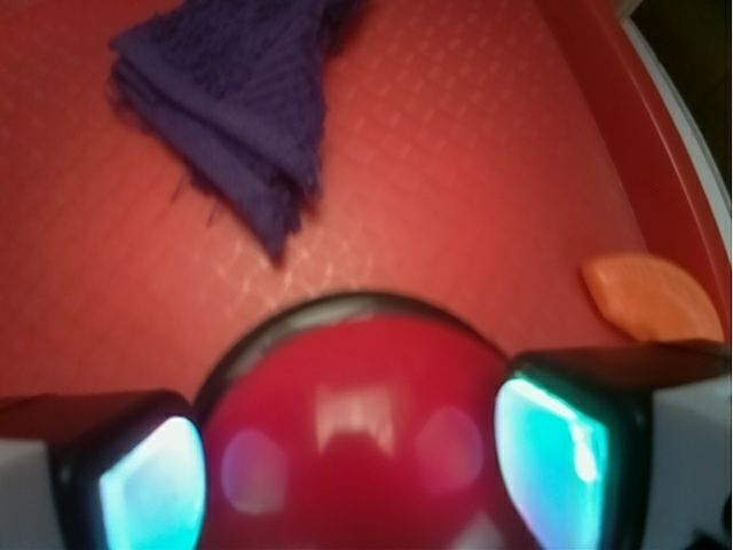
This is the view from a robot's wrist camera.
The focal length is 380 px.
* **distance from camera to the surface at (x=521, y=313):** 4.4 inches.
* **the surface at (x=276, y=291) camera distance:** 4.2 inches.
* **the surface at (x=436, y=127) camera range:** 4.8 inches.
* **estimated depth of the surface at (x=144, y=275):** 4.1 inches.
